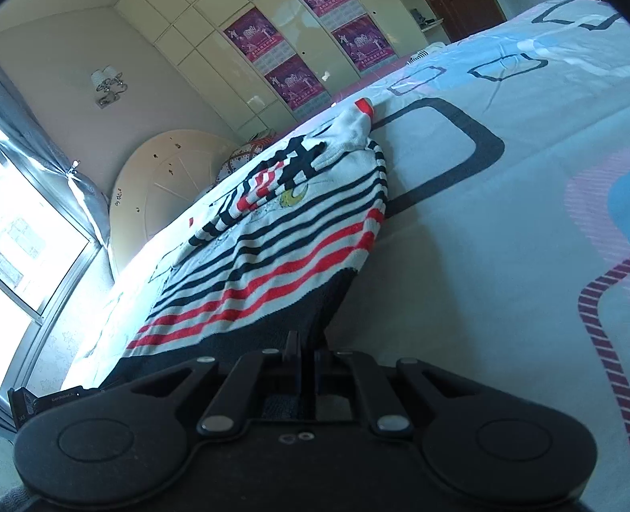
closer to camera (pixel (x=503, y=317) vs pixel (x=239, y=158)) ... pixel (x=503, y=317)
sweater (x, y) ... (x=282, y=245)
